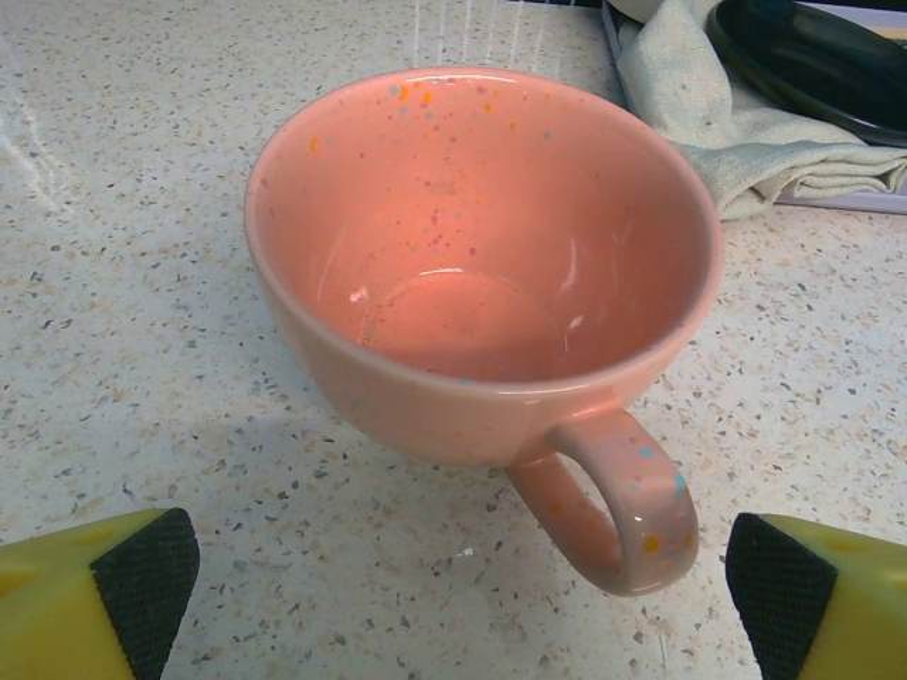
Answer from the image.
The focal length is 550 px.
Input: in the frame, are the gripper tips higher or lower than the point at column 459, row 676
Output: The gripper tips are higher in the frame.
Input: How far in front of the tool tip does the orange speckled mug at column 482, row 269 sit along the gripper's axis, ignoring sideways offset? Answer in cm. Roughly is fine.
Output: Approx. 12 centimetres.
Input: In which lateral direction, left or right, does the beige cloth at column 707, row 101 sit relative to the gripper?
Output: My answer: right.
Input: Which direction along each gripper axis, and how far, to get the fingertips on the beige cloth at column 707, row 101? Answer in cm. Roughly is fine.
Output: Move 12 centimetres to the right, 6 centimetres up and 22 centimetres forward.
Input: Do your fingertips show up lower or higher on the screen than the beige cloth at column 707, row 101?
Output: In the image, the fingertips appear lower than the beige cloth at column 707, row 101.
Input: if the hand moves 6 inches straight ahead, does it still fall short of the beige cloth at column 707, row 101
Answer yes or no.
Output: Yes
